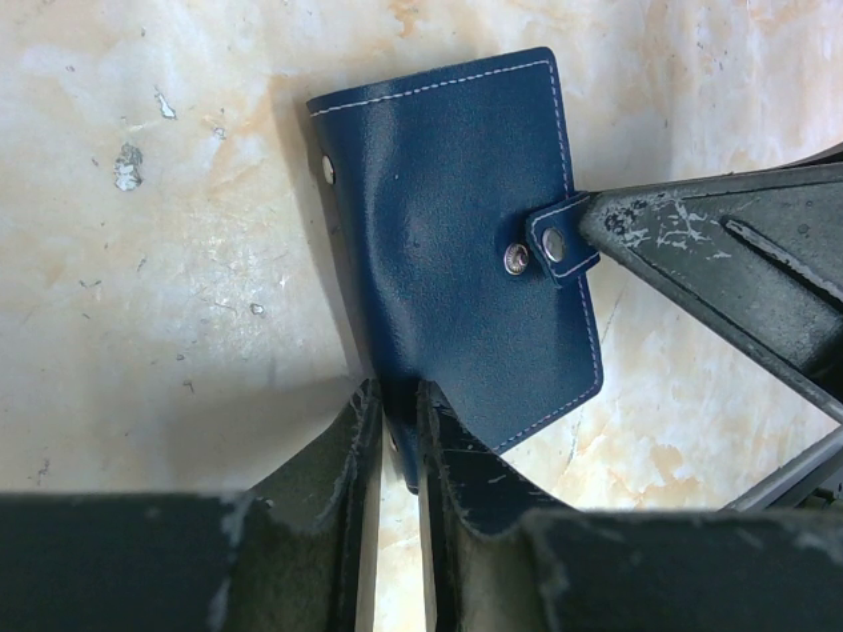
### Verify: TCP axis passes within 3 cm of the silver stud at x=552, y=239. Answer in JSON.
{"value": false}

### Would the hand remain short of the blue wallet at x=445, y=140 following a 8 cm forward move along its axis? Answer in JSON.
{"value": false}

### Along the gripper's pointing direction, how far is the fingertip plane from the silver stud at x=552, y=239 in cm? Roughly is fine. Answer in JSON.
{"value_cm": 4}

### L/R offset to the blue wallet from the tips in cm? Roughly is fine. Answer in JSON. Count right as positive.
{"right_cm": 1}

